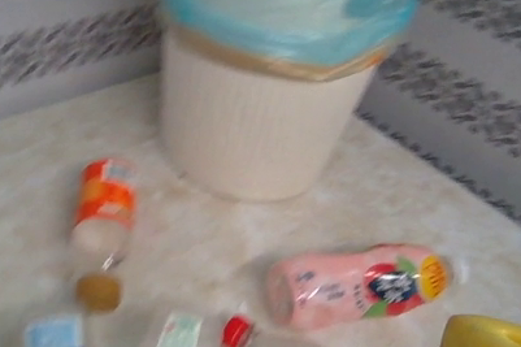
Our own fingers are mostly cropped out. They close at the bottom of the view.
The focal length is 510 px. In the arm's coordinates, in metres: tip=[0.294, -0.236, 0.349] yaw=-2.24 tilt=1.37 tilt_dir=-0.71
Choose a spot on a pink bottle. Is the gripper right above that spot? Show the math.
Pink bottle: pixel (317, 290)
Where the gripper would land: below the picture
Error right in the picture ≈ 0.144 m
Error up in the picture ≈ 0.225 m
Picture right, in the arm's axes = (cos(yaw), sin(yaw)) = (cos(-2.24), sin(-2.24)) = (-0.620, -0.784)
Picture up, in the arm's axes = (-sin(yaw), cos(yaw)) = (0.784, -0.620)
Move = error right × picture right + error up × picture up = 0.144 × (-0.620, -0.784) + 0.225 × (0.784, -0.620) = (0.087, -0.252) m
Target = tip + move = (0.294, -0.236) + (0.087, -0.252) = (0.381, -0.488) m
Distance to move = √(0.087² + (-0.252)²) = 0.267 m
Lined up (within 0.02 m)? 0.267 ≥ 0.02, so no
